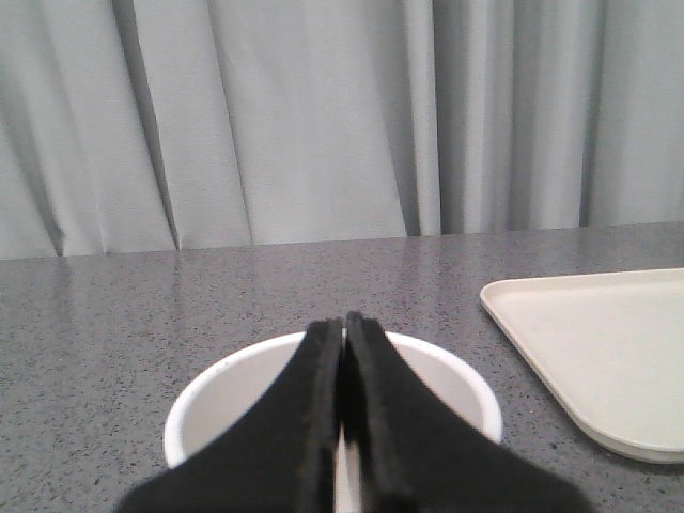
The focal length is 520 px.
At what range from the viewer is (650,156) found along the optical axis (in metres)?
0.638

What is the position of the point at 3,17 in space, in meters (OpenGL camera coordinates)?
(-0.366, 0.232, -0.568)

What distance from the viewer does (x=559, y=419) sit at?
279mm

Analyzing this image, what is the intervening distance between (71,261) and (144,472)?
1.365 ft

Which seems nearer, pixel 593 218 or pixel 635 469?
pixel 635 469

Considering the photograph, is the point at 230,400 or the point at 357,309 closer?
the point at 230,400

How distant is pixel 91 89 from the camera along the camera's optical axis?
22.45 inches

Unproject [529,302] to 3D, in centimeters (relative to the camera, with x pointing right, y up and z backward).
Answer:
(15.0, -5.6, -42.2)

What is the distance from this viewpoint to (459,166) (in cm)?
65.2

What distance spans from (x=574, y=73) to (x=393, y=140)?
21.7cm

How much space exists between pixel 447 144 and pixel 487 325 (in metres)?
0.313

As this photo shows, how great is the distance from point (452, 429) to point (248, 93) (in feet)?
1.906

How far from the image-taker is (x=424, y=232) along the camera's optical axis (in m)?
0.653

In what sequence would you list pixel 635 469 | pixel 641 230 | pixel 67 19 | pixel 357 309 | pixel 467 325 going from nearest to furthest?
pixel 635 469 < pixel 467 325 < pixel 357 309 < pixel 67 19 < pixel 641 230

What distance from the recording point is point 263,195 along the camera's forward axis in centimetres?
63.2

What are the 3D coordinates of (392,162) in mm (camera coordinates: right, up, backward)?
(60, 84, -633)

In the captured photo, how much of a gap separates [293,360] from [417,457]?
37mm

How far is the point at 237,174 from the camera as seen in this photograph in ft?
2.015

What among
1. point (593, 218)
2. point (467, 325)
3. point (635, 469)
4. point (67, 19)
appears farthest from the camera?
point (593, 218)

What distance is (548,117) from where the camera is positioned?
629 mm

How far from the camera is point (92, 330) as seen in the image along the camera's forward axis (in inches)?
16.69

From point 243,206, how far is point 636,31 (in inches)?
19.79

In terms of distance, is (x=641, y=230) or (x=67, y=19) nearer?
(x=67, y=19)
